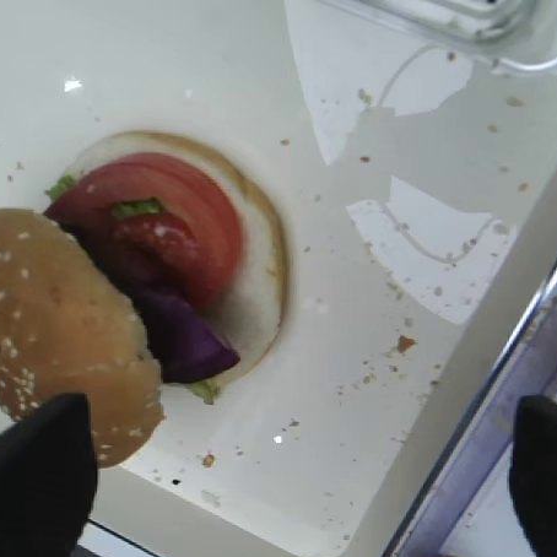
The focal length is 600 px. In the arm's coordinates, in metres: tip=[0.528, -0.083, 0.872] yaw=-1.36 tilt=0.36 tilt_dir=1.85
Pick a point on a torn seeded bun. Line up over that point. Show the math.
Torn seeded bun: pixel (48, 330)
Spot straight below the gripper: (399, 272)
Error right in the image ≈ -0.080 m
Error up in the image ≈ 0.001 m
Image right, in the arm's axes = (cos(yaw), sin(yaw)) = (cos(-1.36), sin(-1.36)) = (0.209, -0.978)
Image up, in the arm's axes = (-sin(yaw), cos(yaw)) = (0.978, 0.209)
Move = error right × image right + error up × image up = -0.080 × (0.209, -0.978) + 0.001 × (0.978, 0.209) = (-0.016, 0.078) m
Target = tip + move = (0.528, -0.083) + (-0.016, 0.078) = (0.512, -0.005) m
Length of the move = √((-0.016)² + 0.078²) = 0.080 m
Lined up to begin with (within 0.02 m)? 0.080 ≥ 0.02, so no
